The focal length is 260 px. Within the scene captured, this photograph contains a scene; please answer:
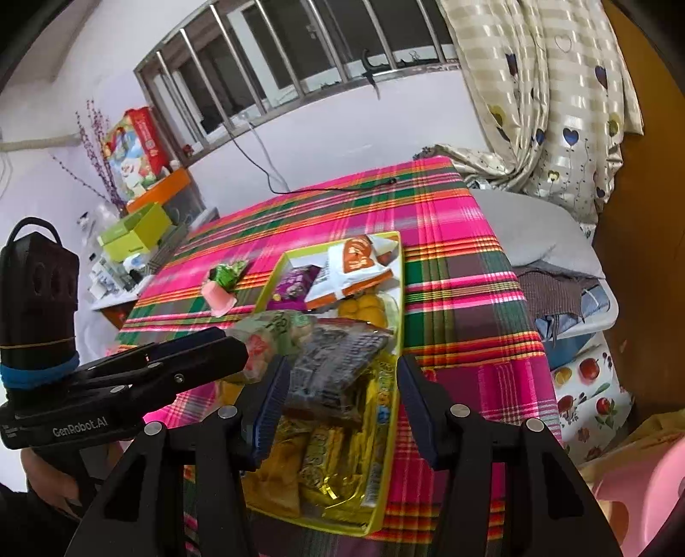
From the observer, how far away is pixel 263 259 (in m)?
0.41

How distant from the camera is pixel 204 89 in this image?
64.9 centimetres

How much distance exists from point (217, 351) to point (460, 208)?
0.35 meters

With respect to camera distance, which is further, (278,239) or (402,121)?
(402,121)

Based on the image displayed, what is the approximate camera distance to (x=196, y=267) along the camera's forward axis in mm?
512

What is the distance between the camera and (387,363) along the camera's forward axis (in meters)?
0.19

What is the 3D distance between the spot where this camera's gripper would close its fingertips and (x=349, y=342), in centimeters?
6.1

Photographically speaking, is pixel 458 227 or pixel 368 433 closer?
pixel 368 433

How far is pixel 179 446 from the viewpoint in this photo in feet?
0.20

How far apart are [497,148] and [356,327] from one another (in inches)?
26.33

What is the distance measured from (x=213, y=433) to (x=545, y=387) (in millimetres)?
205

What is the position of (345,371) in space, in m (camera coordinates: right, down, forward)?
(0.002, 0.050, 0.161)

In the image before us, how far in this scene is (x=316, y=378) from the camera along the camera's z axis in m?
0.16

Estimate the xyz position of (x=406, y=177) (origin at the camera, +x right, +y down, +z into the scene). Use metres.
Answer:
(0.126, -0.222, 0.469)

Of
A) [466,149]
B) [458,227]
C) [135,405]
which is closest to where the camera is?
[135,405]

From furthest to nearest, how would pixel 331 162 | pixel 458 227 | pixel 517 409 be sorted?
pixel 331 162, pixel 458 227, pixel 517 409

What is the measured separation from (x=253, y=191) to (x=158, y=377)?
90.9 cm

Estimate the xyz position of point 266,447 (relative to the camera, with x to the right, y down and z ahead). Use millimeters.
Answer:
(-25, 51, 73)

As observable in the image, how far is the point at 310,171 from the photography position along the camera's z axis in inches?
30.76

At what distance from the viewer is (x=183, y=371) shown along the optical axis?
0.10m

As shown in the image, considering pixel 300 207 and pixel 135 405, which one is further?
pixel 300 207

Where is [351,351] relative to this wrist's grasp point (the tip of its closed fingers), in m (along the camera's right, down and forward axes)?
(0.006, 0.005, 0.051)

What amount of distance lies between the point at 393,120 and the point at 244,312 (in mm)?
641

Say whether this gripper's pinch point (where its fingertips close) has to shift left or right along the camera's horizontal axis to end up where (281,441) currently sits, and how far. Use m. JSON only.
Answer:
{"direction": "left", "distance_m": 0.042}

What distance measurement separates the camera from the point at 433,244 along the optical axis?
0.30 metres

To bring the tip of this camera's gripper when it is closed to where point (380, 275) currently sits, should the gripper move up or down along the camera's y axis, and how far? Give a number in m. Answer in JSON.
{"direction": "up", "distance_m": 0.051}

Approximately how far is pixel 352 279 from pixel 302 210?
13.06 inches
